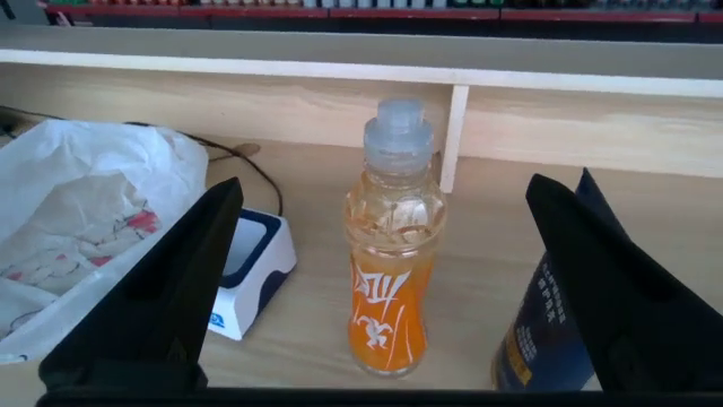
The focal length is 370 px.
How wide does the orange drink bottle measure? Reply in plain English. Measured across, the orange drink bottle comes to 2.3 in.
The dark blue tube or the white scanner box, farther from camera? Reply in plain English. Seen from the camera, of the dark blue tube and the white scanner box the further one is the white scanner box.
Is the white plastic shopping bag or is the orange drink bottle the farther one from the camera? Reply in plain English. Of the two, the white plastic shopping bag and the orange drink bottle, the farther is the white plastic shopping bag.
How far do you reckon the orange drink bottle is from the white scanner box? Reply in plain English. The white scanner box lies at a distance from the orange drink bottle of about 6.1 in.
